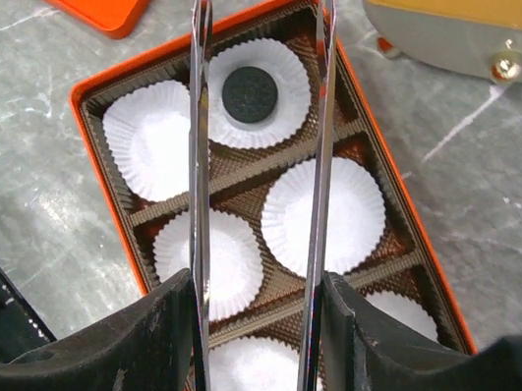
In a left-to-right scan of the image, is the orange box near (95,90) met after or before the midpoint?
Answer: before
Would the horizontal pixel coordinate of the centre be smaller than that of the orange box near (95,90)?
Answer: no
